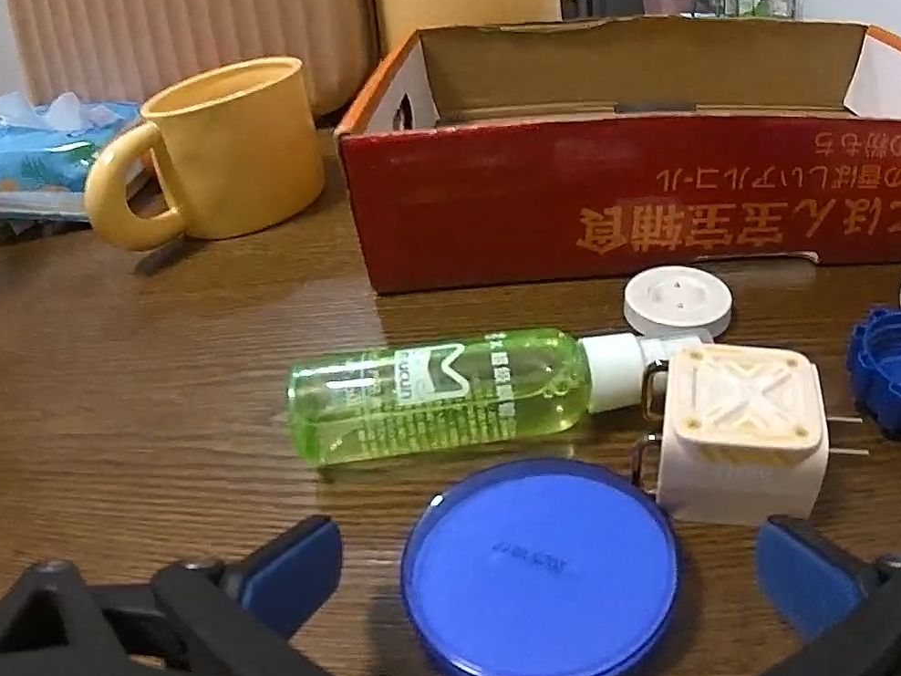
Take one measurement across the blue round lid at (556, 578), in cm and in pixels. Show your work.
Physical span ≈ 6.5 cm
Edges: (402, 578), (677, 578)
Span in the image = 677 − 402 = 275 px
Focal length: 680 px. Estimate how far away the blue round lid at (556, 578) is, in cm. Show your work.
Depth = focal length × physical span / span in the image = 680 × 6.5 / 275 = 16.1 cm
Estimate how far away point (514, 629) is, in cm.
14.2
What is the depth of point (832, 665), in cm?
6.8
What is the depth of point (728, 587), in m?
0.163
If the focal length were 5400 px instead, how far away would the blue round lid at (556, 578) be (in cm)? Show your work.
Depth = focal length × physical span / span in the image = 5400 × 6.5 / 275 = 127.6 cm
